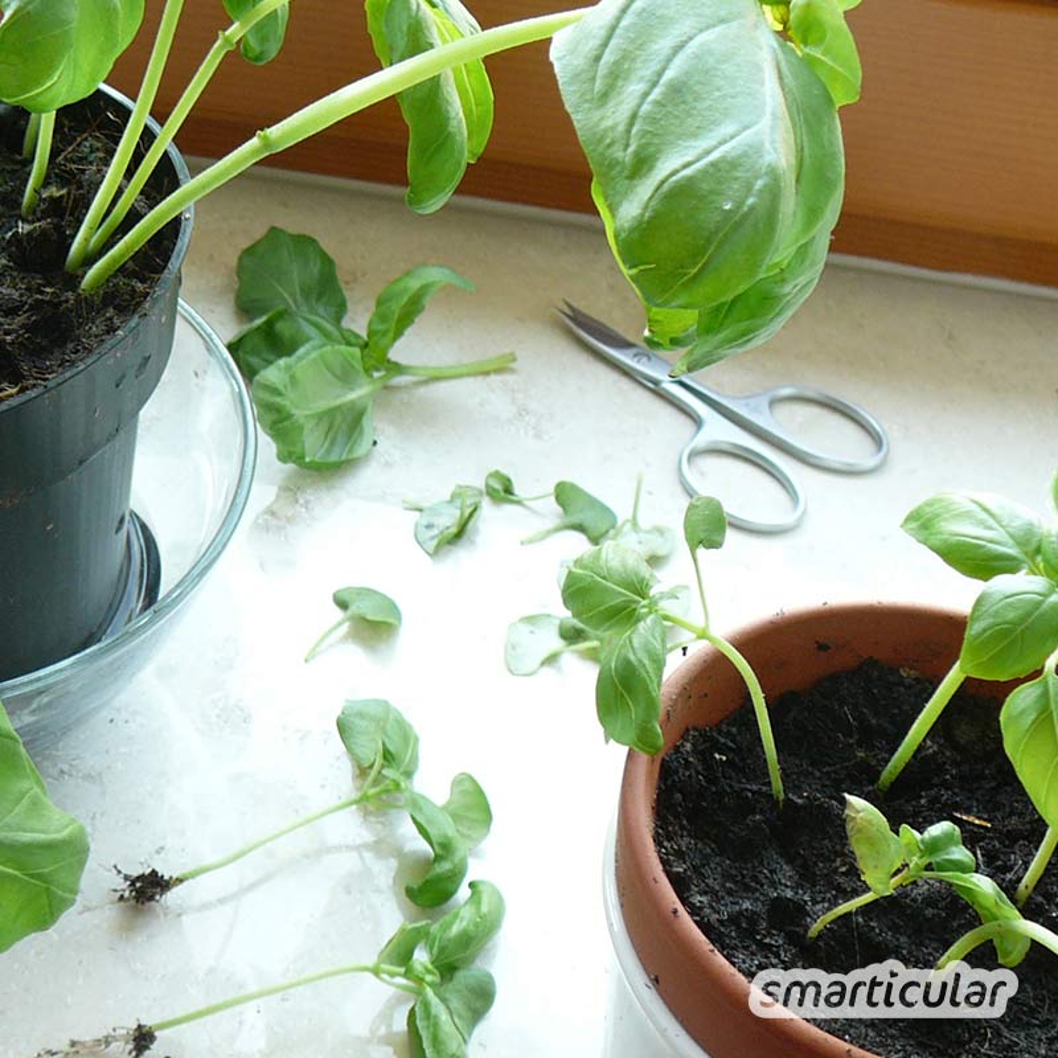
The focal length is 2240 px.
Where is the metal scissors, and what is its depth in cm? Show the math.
Location: (733, 419)
Opposite edges: (558, 311), (866, 474)
Size in the image = sqrt((866 - 558)^2 + (474 - 311)^2) = 348 px
Actual size: about 8.4 cm
Distance from the camera = focal length * actual size / size in the image = 2240 * 8.4 / 348 = 54.1 cm
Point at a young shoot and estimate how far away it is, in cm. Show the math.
Location: (381, 790)
Opposite edges: (123, 873), (476, 784)
Size in the image = sqrt((476 - 123)^2 + (873 - 784)^2) = 364 px
Actual size: about 7.5 cm
Distance from the camera = focal length * actual size / size in the image = 2240 * 7.5 / 364 = 46.2 cm
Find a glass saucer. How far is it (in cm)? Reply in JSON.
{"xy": [168, 517], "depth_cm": 49.9}
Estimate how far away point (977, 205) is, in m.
0.561
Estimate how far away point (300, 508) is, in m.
0.531
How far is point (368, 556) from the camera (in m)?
0.522
